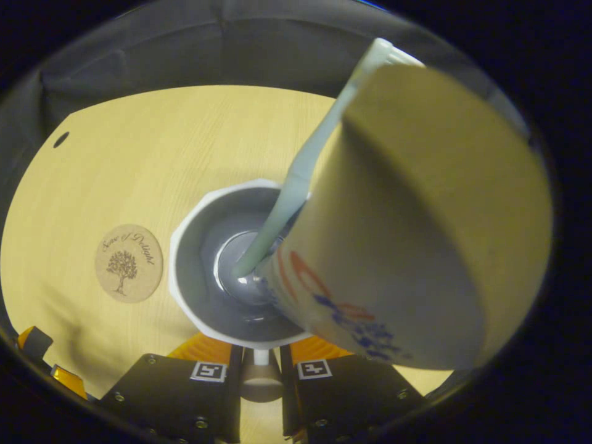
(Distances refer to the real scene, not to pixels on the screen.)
Prompt: How far apart, point to point, are the point at (248, 362) and the point at (274, 154)? Say it as you would aloud.
Response: Twenty-three centimetres

Prompt: Need depth of the white faceted ceramic cup from the camera. Say it as you would aloud.
Response: Thirteen centimetres

Prompt: depth from camera for the point at (249, 369)
Say it as you would aloud.
Response: Six centimetres

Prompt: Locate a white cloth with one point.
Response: Not found

